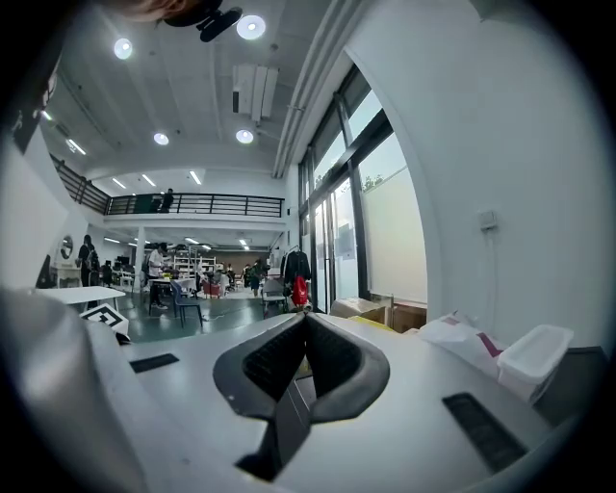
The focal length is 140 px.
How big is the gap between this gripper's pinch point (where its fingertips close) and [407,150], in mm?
1220

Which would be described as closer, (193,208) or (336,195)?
(336,195)

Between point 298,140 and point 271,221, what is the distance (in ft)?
9.09

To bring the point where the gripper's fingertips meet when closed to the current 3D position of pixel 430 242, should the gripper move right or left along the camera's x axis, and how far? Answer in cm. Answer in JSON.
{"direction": "right", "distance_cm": 72.9}

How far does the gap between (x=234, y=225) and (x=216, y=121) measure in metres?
3.70

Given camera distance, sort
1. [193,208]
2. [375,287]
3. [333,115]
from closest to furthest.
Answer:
1. [375,287]
2. [333,115]
3. [193,208]

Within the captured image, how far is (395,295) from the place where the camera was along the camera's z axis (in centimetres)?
126.4

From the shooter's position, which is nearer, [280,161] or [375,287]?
[375,287]

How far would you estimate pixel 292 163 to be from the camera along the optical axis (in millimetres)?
4632

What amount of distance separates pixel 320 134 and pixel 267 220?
317.1 centimetres

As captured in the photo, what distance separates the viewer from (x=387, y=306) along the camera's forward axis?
122.6 cm

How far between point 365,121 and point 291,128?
265.8 centimetres

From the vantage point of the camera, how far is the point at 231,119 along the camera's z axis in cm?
362.8

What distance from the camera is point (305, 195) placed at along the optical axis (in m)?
4.24

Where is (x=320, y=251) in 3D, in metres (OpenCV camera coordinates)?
(0.302, 0.186, 2.915)

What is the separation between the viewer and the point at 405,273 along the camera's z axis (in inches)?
46.14

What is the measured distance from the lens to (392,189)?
1.33m

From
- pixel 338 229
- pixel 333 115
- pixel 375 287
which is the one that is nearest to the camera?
pixel 375 287

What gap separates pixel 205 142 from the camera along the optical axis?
433.7 centimetres

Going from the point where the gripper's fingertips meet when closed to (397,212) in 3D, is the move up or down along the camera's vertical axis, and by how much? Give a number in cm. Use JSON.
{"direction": "up", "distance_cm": 35.2}

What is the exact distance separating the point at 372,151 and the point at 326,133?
1.99m

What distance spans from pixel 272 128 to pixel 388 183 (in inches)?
179.34

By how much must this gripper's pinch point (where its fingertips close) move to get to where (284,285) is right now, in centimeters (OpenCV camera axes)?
(-47.0, 89.1, 299.0)

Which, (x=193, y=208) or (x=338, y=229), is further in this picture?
(x=193, y=208)

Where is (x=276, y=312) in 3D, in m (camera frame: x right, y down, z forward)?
(-0.655, 1.561, 3.020)

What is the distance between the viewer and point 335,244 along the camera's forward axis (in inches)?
92.32

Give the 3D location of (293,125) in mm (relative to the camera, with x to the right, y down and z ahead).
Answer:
(-360, -3253, 3384)
